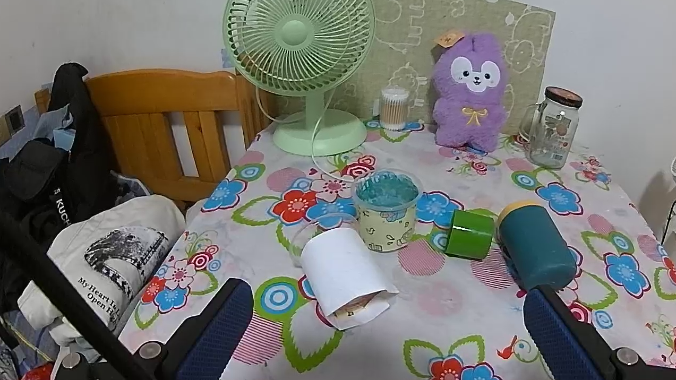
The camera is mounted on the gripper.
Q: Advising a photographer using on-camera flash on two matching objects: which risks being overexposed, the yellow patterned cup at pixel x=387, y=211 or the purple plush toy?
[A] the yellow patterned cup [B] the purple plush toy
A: A
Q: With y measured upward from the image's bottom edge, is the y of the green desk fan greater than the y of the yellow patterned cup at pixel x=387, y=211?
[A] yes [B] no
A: A
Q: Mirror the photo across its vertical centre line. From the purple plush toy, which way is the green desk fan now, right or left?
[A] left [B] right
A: B
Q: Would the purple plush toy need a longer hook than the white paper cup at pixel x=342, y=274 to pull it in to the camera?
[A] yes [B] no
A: A
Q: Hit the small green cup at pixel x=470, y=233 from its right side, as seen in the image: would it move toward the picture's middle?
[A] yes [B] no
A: A
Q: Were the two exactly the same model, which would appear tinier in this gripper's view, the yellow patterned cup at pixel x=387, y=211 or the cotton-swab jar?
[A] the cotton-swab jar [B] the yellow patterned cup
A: A
